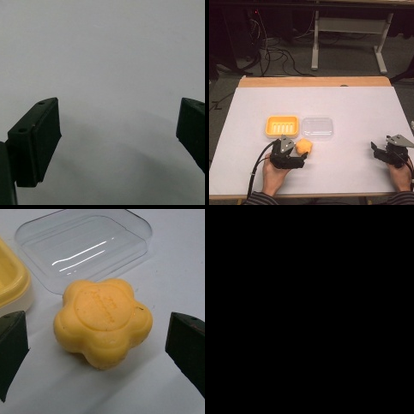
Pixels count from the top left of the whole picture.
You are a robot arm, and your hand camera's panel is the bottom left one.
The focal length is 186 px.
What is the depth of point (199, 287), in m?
0.175
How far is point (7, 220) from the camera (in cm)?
23.6
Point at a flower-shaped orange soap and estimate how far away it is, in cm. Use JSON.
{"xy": [103, 321], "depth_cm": 11.1}
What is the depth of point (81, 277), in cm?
18.0
